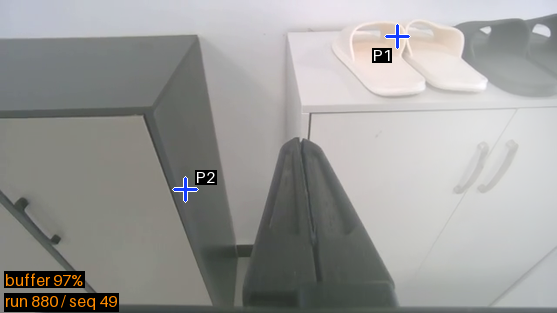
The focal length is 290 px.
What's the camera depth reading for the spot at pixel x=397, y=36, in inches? 14.8in
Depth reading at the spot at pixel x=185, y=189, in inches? 18.0in
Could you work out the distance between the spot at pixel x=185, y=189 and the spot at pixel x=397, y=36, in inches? 15.2in
